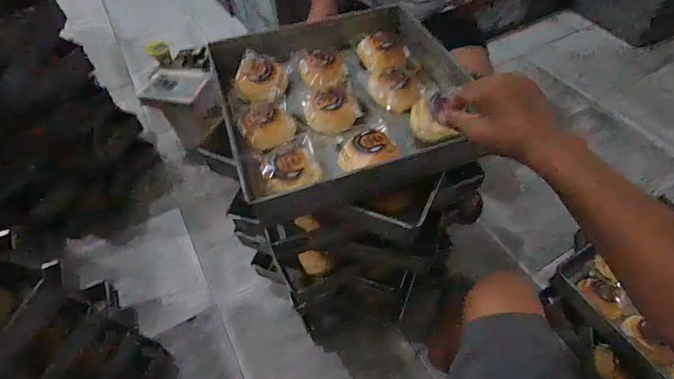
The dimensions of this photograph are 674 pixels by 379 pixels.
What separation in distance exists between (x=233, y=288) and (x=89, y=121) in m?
0.702

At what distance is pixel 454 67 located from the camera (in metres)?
0.668

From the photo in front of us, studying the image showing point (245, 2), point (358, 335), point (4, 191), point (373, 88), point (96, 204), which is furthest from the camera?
point (245, 2)

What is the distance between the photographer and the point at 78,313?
790mm

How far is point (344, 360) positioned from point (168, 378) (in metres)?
0.425

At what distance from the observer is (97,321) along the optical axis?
821 millimetres

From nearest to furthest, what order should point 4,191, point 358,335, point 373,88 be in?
point 373,88
point 358,335
point 4,191

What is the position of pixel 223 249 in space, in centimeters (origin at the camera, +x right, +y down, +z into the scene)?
(-34.1, 18.2, 113.3)

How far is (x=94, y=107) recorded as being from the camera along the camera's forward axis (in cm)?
119.7

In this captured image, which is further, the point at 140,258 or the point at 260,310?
the point at 140,258

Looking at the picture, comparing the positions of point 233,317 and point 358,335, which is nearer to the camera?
point 358,335

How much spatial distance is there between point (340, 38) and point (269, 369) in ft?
2.686

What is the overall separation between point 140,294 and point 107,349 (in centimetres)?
30.7

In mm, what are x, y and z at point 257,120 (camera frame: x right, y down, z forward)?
(-127, -112, 602)

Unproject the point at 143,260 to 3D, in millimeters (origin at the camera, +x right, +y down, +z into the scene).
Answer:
(-618, 228, 1212)

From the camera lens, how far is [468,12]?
92.9 centimetres

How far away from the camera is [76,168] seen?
1168 mm

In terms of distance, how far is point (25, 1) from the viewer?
3.332ft

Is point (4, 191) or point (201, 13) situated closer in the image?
point (4, 191)

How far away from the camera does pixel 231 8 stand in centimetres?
200.6

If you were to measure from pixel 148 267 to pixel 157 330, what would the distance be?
26.5 cm

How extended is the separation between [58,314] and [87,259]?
1.512 feet

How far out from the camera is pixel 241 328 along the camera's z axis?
99.6 cm
